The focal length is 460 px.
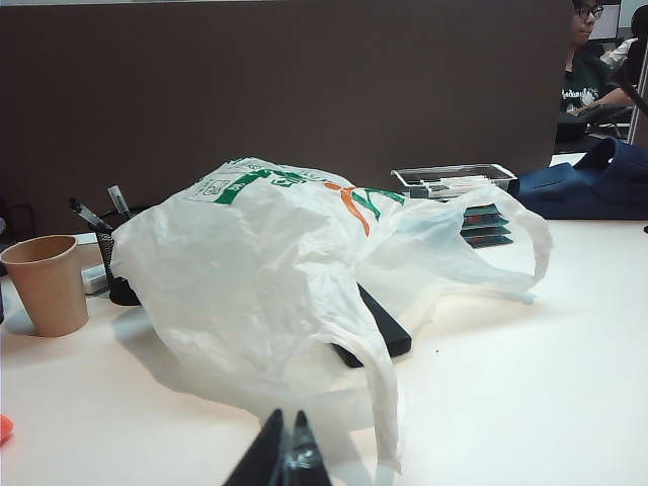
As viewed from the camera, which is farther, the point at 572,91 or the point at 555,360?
the point at 572,91

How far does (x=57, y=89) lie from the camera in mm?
629

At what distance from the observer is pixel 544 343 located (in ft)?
1.49

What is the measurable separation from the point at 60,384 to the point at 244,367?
7.54 inches

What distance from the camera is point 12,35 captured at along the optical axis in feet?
1.93

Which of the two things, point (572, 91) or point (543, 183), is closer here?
point (543, 183)

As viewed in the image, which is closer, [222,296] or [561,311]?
[222,296]

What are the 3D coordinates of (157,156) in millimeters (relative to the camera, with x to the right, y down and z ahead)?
(-266, -134, 701)

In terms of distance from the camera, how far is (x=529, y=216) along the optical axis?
0.49m

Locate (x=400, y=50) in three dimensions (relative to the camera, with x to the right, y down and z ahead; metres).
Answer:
(0.109, -0.312, 0.741)

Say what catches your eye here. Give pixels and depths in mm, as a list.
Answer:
- plastic shopping bag (264,265): 367 mm

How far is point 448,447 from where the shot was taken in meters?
0.34

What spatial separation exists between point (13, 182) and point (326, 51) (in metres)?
0.50

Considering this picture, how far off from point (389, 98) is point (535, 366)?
19.75 inches

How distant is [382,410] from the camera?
10.97 inches

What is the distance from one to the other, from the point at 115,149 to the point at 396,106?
0.45m

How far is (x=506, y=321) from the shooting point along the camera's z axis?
0.49 meters

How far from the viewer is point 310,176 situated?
45.7 cm
